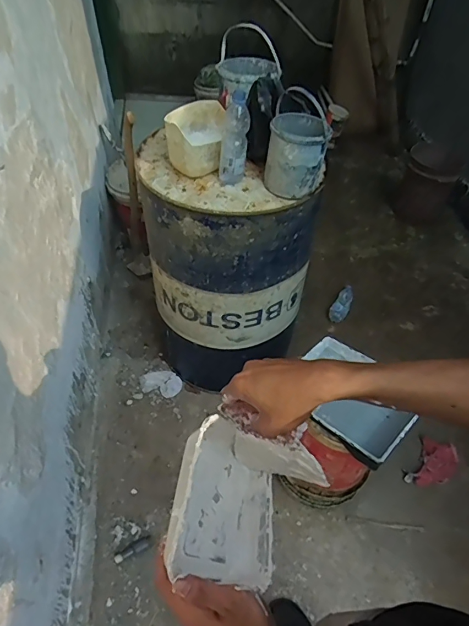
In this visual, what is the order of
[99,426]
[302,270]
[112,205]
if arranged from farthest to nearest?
[112,205]
[99,426]
[302,270]

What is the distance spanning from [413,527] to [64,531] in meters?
1.180

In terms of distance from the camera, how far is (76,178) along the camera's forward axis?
171.3cm

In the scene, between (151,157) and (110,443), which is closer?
(151,157)

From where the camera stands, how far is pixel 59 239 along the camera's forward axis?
1.390 m

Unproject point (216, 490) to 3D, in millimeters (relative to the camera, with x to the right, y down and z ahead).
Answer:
(-22, 209, 495)

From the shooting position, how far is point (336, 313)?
2.147 meters

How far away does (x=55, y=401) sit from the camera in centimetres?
119.5

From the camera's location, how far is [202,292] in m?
1.370

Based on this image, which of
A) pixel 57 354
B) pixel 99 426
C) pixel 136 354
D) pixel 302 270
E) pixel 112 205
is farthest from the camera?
pixel 112 205

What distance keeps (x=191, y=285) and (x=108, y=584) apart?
98.7 cm

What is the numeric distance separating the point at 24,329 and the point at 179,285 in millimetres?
513

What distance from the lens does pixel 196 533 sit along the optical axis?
450mm

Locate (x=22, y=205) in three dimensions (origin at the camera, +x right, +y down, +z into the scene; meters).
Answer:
(-0.553, -0.279, 1.091)

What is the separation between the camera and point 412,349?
7.073 feet

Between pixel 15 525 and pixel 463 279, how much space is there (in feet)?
8.153

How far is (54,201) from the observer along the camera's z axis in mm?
1376

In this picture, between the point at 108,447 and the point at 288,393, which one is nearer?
the point at 288,393

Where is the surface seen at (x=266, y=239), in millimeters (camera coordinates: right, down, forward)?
(91, -209, 1202)

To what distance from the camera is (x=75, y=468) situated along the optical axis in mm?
1337

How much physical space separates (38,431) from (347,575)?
1082 millimetres

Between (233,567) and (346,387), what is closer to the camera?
(346,387)

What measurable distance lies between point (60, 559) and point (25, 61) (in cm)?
141.9
